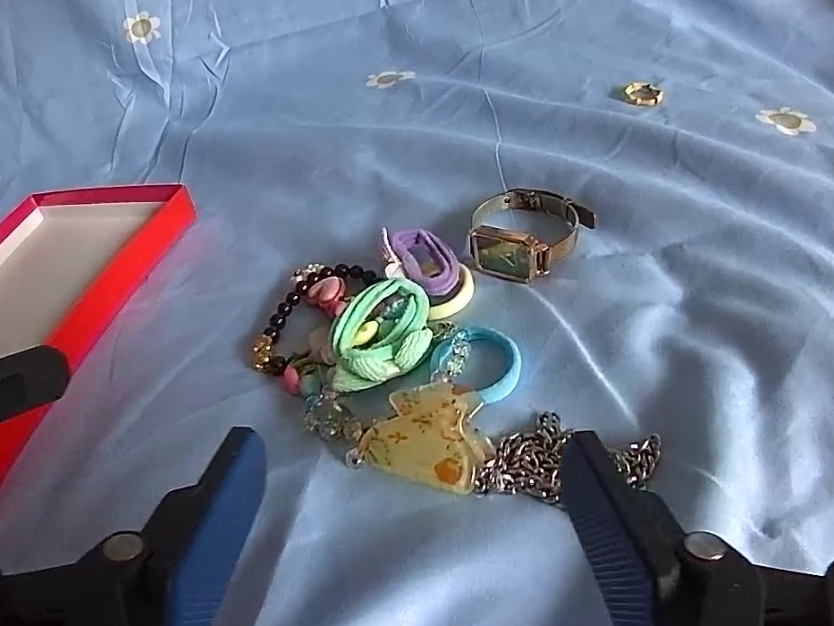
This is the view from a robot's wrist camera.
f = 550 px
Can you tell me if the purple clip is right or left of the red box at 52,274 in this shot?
right

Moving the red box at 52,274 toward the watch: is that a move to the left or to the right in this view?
right

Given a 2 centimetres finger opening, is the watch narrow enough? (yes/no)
no

